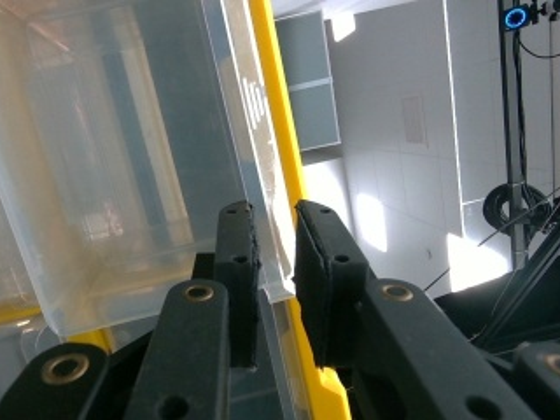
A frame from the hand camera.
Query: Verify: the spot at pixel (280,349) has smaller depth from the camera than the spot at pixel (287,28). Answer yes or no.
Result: Yes.
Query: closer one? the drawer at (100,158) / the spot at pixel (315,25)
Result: drawer at (100,158)
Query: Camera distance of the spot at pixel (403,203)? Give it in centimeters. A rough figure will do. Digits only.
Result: 291
